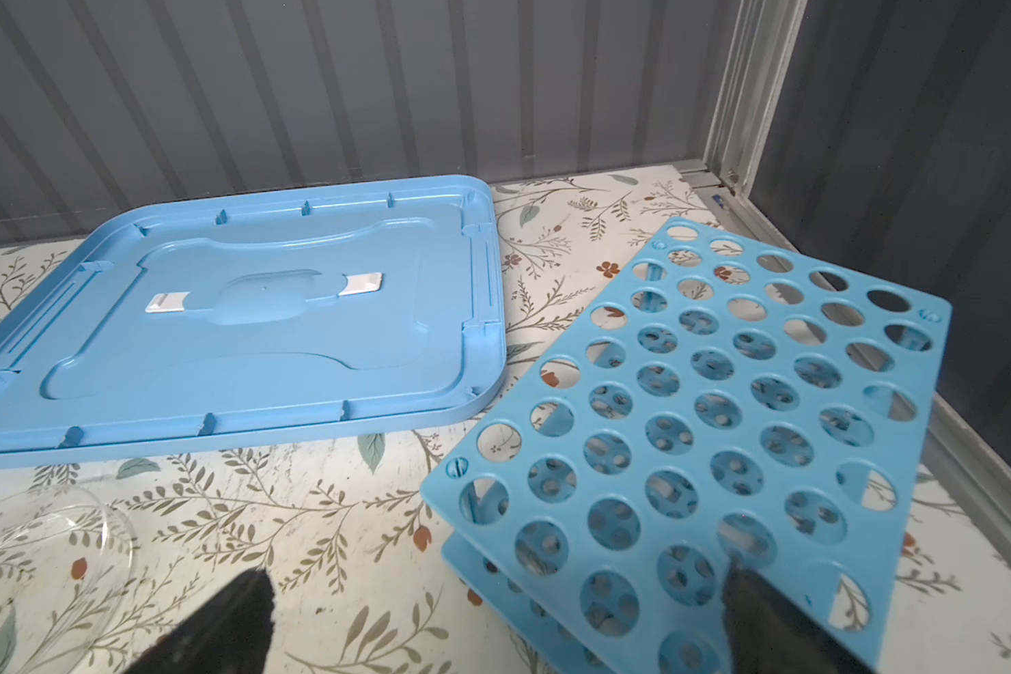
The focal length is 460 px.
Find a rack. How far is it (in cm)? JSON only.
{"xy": [703, 428], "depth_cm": 16.6}
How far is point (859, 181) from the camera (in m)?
0.332
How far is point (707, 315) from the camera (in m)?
0.209
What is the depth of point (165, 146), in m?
0.418
